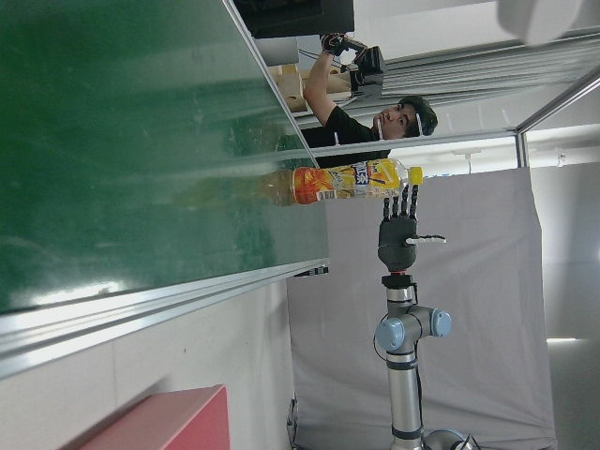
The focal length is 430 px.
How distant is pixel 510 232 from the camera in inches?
62.34

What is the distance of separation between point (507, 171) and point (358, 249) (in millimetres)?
621

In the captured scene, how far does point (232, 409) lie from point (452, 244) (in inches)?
40.56

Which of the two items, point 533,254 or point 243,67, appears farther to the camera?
point 533,254

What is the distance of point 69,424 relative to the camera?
17.58 inches

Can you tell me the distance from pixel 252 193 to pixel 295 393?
4.526 ft

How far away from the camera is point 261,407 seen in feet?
3.872

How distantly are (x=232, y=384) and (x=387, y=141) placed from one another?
1.092 metres

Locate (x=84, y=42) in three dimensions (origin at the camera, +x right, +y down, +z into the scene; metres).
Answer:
(-0.097, -0.082, 0.193)

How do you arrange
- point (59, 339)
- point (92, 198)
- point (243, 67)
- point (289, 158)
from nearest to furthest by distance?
point (59, 339) < point (92, 198) < point (243, 67) < point (289, 158)

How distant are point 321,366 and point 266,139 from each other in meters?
1.278

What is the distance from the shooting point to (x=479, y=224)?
63.15 inches

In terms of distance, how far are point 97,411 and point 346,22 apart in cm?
116.9

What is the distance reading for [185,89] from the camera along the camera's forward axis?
30.6 centimetres

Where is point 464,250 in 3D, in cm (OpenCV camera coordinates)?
(60.5, 9.7, 160.6)

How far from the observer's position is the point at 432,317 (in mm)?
1192

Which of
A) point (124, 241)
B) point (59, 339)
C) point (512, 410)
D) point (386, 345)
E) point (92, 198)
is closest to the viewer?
point (59, 339)

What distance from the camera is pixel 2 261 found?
0.145 metres

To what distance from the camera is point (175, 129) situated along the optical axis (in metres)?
0.285

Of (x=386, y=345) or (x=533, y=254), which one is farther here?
(x=533, y=254)

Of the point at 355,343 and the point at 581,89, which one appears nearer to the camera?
the point at 581,89

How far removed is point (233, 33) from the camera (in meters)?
0.447

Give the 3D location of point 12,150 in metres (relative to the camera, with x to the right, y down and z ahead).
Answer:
(-0.101, -0.026, 0.150)
